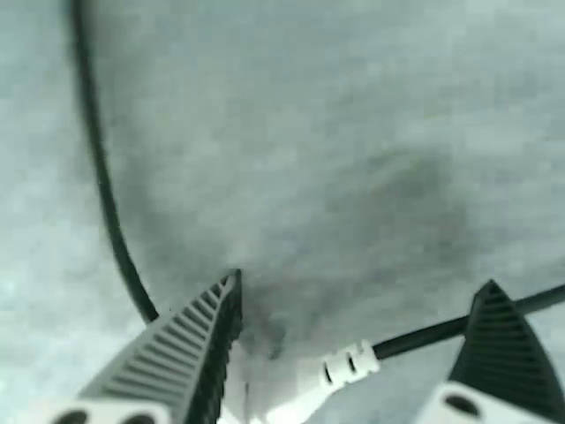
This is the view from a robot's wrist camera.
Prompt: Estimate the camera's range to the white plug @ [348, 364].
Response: 112 mm

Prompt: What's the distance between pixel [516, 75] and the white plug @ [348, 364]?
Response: 85 mm

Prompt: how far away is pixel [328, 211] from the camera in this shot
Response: 107 mm

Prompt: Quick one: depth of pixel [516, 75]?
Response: 93 mm

